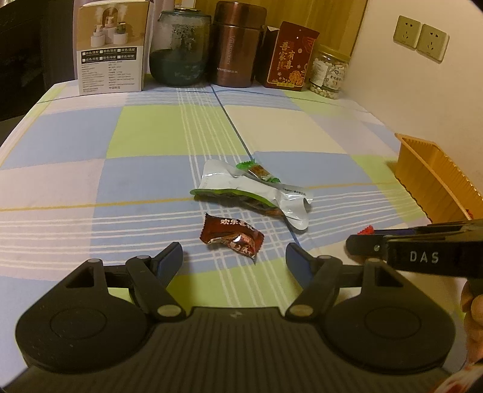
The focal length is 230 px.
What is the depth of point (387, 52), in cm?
44.3
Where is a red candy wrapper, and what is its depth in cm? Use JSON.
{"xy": [235, 234], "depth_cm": 17.7}
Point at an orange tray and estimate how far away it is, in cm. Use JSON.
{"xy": [428, 173], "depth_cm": 23.7}
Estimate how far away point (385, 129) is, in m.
0.492
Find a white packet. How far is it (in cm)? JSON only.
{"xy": [220, 175], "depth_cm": 22.7}
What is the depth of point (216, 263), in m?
0.168
